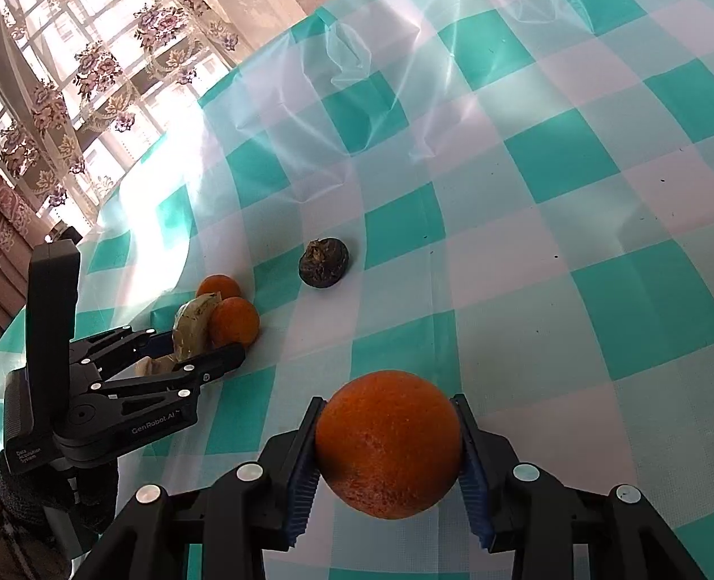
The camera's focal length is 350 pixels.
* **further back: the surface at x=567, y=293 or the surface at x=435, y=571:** The surface at x=567, y=293.
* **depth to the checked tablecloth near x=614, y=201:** 13.7 centimeters.
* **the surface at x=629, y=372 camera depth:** 9.0 centimeters.
